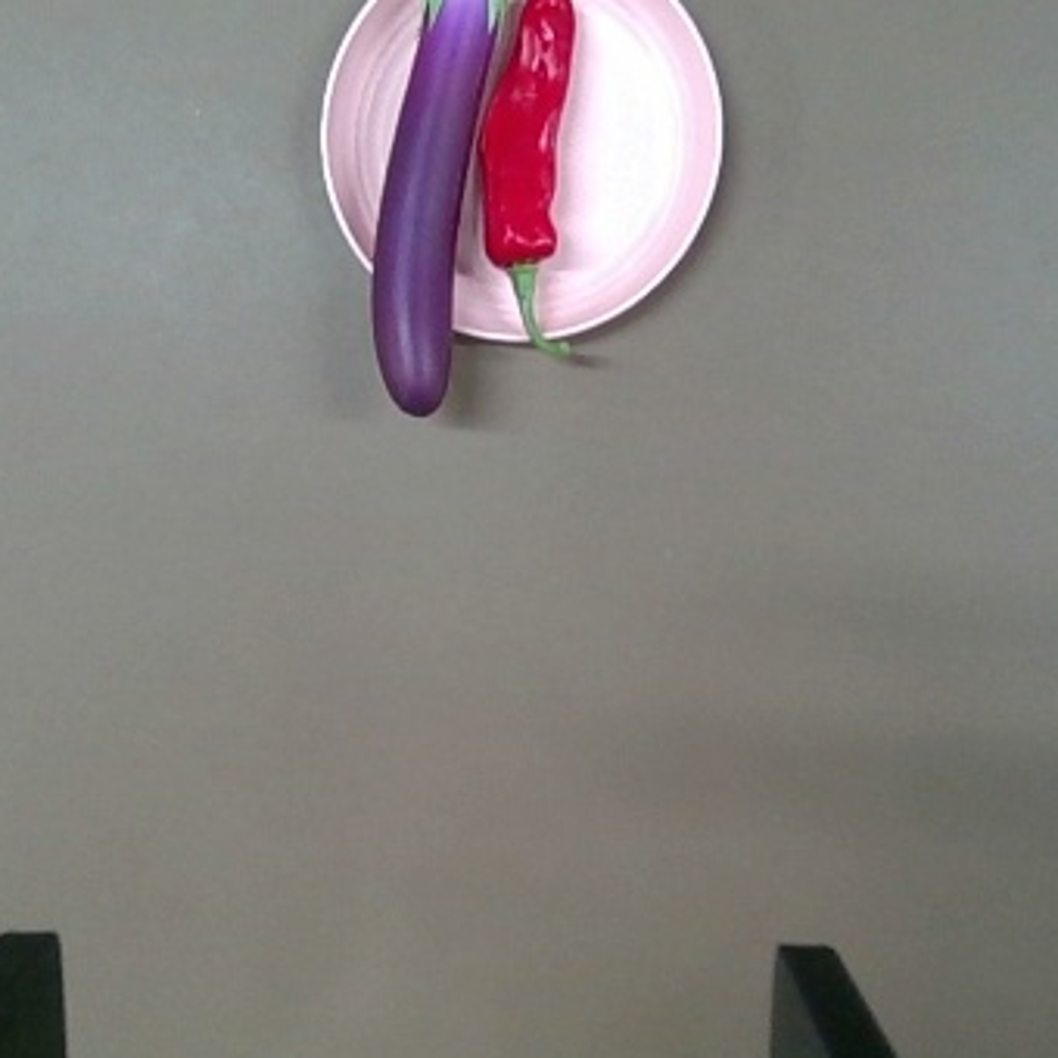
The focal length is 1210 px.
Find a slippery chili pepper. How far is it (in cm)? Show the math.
Position in the image: (524, 116)
Edges: (480, 169), (554, 171)
Size in pixels = √((554 - 480)² + (171 - 169)²) = 74 px
True size ≈ 3.6 cm
Depth = focal length · true size / size in pixels = 1210 · 3.6 / 74 = 58.9 cm
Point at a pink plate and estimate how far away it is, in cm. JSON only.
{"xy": [642, 122], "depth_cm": 60.7}
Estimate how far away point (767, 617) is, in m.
0.65
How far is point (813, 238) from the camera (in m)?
0.62
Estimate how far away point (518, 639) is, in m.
0.66
